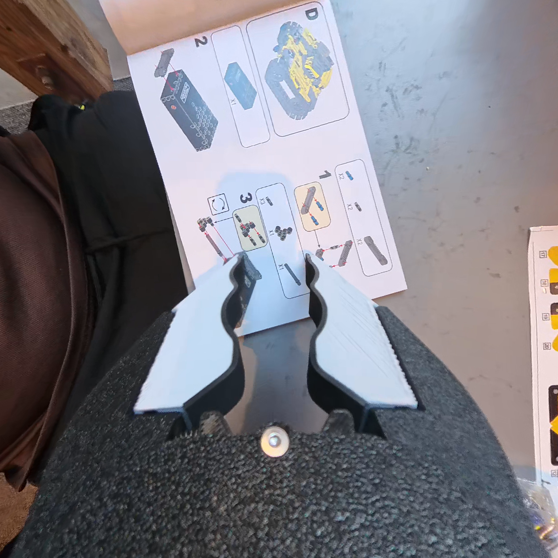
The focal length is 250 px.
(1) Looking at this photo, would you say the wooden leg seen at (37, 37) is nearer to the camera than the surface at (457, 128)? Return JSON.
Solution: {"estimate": false}
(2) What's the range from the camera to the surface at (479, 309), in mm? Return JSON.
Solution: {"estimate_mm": 155}
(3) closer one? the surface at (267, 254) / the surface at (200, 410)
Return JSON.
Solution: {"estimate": "surface at (200, 410)"}
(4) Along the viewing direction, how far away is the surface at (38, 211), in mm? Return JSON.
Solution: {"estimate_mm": 221}
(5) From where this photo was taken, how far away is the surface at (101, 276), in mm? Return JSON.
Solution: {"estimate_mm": 249}
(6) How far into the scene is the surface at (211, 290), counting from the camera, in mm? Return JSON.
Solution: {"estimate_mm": 104}
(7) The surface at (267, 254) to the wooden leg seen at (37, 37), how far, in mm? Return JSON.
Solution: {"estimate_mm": 908}
